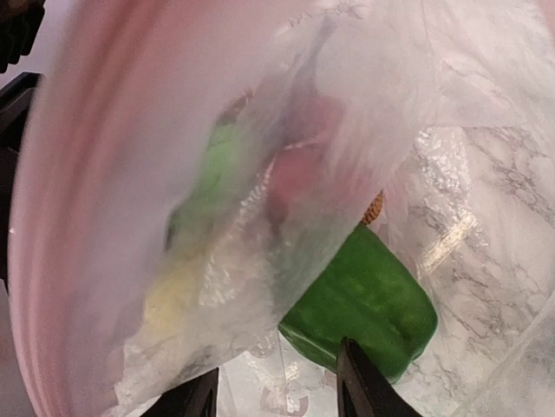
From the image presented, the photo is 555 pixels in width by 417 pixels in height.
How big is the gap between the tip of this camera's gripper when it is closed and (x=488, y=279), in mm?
157

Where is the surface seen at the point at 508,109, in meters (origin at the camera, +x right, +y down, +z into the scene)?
(0.192, -0.078, 0.179)

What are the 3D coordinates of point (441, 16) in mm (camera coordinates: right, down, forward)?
(169, -188, 220)

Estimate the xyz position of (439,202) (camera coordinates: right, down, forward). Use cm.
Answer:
(11.6, -0.2, 18.4)

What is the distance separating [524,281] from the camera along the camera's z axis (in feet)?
0.485

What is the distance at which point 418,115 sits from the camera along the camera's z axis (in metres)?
0.206

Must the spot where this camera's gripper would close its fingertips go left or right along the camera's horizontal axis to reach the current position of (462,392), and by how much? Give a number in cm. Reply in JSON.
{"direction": "right", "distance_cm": 12.4}

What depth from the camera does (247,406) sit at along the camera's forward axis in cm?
18.4

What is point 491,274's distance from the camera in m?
0.159

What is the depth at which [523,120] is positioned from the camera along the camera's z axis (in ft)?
0.568

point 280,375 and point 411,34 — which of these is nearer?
point 280,375

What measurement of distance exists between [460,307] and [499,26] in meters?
0.267

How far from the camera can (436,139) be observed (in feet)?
0.640

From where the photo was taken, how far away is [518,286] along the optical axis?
0.149m

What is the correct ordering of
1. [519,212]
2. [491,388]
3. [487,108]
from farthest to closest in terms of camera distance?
[487,108], [519,212], [491,388]

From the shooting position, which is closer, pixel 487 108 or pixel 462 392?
pixel 462 392

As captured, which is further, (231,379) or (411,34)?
(411,34)

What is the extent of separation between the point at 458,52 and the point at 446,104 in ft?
0.211

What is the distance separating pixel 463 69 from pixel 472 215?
130 millimetres

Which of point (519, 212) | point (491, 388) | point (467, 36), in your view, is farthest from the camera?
point (467, 36)

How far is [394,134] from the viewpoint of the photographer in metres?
0.207

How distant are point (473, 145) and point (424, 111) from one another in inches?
1.85

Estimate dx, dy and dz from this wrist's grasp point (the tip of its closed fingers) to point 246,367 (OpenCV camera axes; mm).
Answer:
(-20, 64, 100)

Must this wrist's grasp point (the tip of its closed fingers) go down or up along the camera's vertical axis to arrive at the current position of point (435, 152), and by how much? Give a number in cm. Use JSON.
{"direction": "up", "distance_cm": 9.0}

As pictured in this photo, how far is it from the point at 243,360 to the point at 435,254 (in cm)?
15.3

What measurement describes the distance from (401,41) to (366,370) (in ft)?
0.848

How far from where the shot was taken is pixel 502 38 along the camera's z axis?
19.4 centimetres
